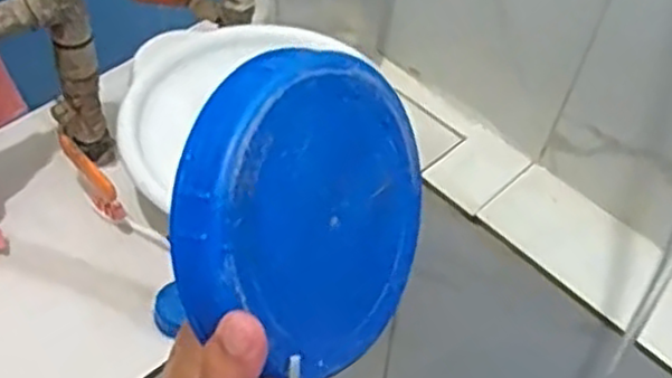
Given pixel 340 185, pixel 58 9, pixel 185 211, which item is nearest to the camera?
pixel 185 211

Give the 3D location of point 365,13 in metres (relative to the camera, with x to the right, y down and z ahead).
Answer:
(0.024, -0.150, 0.702)

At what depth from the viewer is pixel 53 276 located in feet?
1.841

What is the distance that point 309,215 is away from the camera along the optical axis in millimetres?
275

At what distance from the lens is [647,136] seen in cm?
59.3

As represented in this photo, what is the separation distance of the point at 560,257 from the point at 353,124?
380 millimetres

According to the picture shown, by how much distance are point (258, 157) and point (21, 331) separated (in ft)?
1.191

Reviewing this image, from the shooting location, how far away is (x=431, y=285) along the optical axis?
889 mm

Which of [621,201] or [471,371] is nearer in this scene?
[621,201]

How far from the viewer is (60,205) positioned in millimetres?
601

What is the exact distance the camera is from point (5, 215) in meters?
0.595

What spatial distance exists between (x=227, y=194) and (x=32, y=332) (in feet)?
1.178

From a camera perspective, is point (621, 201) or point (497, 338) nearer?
point (621, 201)

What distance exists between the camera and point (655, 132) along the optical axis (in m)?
0.586

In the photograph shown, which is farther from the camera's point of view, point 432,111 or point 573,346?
point 573,346

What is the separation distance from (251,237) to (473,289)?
66.3 centimetres

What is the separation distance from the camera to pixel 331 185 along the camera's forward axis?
28.5cm

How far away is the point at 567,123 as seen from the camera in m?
0.636

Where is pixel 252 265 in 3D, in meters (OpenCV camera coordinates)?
(-0.028, 0.025, 0.255)

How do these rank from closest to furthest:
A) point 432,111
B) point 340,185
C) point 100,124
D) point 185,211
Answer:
point 185,211, point 340,185, point 100,124, point 432,111

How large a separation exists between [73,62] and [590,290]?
1.379 ft

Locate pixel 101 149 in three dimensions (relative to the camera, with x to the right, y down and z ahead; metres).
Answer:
(-0.191, -0.032, 0.633)

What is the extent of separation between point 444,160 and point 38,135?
341 millimetres
